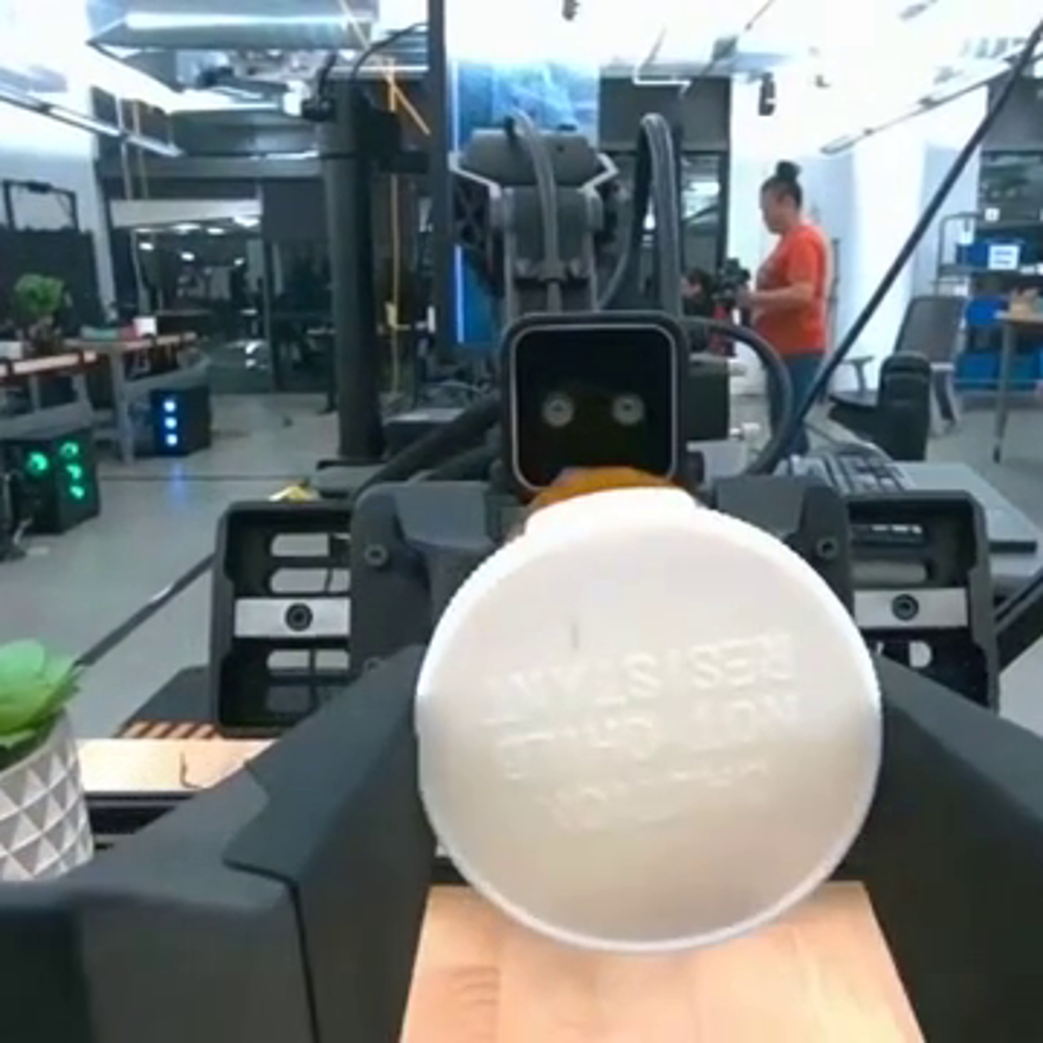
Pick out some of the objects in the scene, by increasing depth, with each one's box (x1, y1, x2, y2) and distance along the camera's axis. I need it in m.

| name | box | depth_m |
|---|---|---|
| wooden workbench | [81, 739, 921, 1043] | 0.468 |
| black computer tower | [0, 429, 101, 536] | 4.458 |
| potted succulent plant | [14, 272, 67, 351] | 4.855 |
| blue plastic bin | [965, 296, 1005, 330] | 5.514 |
| blue plastic bin | [953, 351, 1000, 388] | 5.600 |
| black computer tower | [148, 385, 211, 458] | 5.636 |

